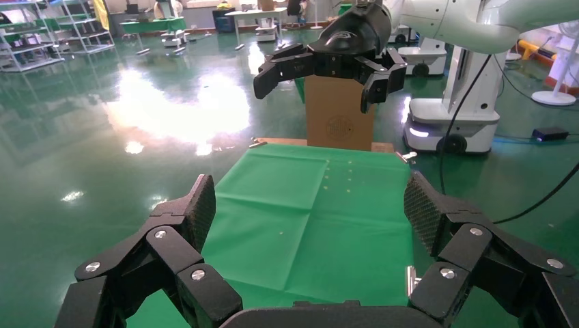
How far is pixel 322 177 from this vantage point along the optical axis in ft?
2.857

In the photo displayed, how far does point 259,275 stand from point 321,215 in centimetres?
22.6

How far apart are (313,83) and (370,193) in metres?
0.682

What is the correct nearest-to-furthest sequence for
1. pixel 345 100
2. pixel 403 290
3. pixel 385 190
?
1. pixel 403 290
2. pixel 385 190
3. pixel 345 100

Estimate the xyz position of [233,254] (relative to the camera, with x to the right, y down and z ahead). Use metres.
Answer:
(-0.121, 0.186, 0.635)

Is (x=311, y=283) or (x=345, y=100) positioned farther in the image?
(x=345, y=100)

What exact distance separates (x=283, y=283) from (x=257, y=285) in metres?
0.051

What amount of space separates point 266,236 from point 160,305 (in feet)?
0.822

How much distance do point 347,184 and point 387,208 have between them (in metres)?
0.129

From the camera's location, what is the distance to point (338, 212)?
754 millimetres

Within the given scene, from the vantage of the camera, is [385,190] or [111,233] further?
[111,233]

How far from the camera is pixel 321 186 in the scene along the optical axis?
83.8 cm

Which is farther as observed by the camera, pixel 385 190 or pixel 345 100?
pixel 345 100

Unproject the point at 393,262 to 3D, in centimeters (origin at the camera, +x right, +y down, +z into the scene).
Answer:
(22.0, 20.1, 63.2)

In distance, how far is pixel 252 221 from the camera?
720 millimetres

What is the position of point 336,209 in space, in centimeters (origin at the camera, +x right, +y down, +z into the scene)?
(11.8, 10.7, 76.3)

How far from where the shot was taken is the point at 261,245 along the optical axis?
65.9 centimetres

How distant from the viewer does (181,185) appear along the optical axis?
1984 mm

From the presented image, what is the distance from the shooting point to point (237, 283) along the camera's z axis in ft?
1.893

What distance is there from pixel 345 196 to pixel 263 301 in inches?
14.36

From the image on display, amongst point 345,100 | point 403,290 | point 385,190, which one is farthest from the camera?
point 345,100

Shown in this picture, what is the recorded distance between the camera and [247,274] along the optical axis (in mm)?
595

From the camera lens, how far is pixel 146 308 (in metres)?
0.534
